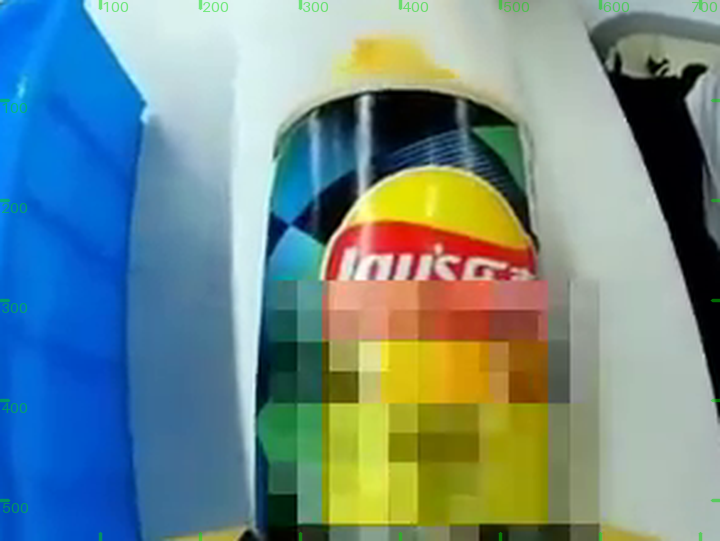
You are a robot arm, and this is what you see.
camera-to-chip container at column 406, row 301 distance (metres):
0.087
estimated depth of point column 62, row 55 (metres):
0.128
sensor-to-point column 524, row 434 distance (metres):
0.080
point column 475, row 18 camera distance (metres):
0.195
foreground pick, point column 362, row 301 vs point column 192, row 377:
point column 362, row 301
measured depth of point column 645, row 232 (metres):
0.156
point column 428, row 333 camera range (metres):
0.085
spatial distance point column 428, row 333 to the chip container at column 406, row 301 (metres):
0.007
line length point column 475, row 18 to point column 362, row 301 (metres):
0.161
